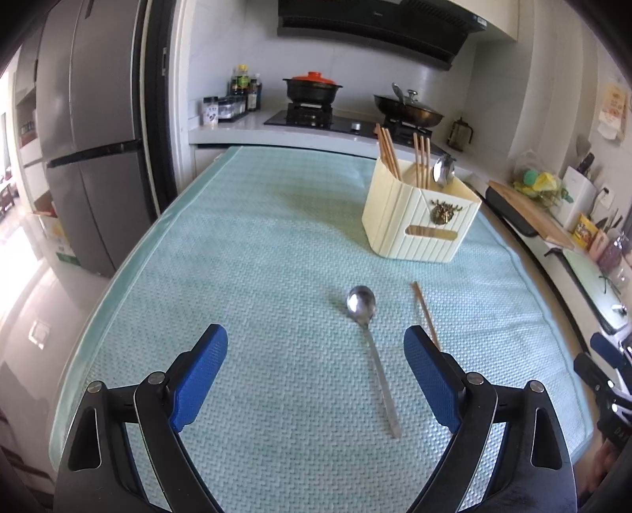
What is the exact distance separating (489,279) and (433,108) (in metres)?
1.143

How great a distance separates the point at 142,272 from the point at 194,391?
0.286 metres

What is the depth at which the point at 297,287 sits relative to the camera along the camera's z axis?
0.302 meters

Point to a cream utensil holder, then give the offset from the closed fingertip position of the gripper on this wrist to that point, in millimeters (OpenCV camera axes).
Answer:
[419, 221], offset (148, -90, 187)

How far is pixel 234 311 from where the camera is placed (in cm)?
26.1

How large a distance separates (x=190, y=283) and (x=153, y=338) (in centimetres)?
8.9

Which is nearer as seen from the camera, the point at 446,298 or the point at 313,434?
the point at 313,434

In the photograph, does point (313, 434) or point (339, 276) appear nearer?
point (313, 434)

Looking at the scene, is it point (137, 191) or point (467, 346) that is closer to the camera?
point (467, 346)

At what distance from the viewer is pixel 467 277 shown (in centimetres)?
35.3

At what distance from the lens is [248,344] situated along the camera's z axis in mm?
234

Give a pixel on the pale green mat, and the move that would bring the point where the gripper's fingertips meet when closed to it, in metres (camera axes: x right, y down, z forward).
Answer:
(257, 257), offset (-0.079, -0.040, 0.204)

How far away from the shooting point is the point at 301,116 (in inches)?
33.09

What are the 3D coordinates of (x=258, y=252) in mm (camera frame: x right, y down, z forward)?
(-78, -13, 342)

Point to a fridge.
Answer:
(91,158)

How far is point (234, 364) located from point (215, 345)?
0.448 ft

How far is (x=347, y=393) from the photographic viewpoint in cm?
20.6

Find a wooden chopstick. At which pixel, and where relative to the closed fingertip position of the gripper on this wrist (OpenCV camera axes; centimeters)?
(426, 312), offset (14.6, 3.2, 15.8)

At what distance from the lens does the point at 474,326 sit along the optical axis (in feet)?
0.921

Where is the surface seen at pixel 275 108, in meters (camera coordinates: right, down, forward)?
(-0.203, -0.798, 1.087)

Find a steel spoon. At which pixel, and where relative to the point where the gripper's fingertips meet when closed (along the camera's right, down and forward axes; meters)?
(371, 347), offset (0.063, 0.059, 0.116)

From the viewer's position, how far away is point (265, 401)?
7.55 inches
